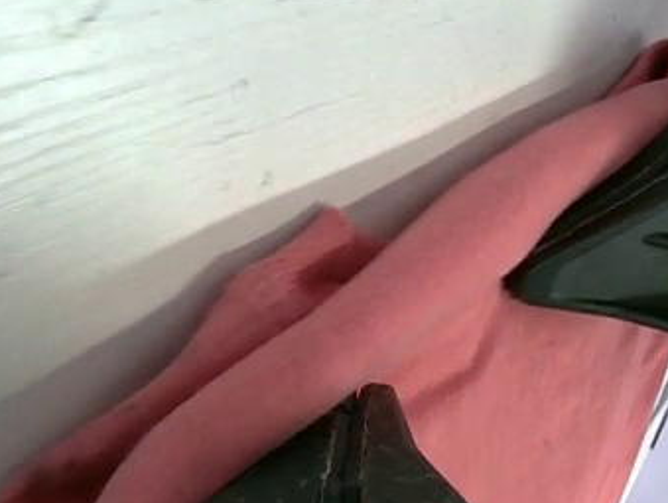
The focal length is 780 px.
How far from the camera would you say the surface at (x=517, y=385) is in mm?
206mm

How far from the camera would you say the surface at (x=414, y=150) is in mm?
147mm

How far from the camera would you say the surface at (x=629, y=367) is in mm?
285mm

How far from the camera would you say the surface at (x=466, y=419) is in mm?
186mm

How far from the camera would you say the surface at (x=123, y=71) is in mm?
89mm

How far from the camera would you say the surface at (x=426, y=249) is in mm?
143mm

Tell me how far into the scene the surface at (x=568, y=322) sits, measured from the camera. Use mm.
229mm

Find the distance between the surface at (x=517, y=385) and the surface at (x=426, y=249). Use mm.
79mm

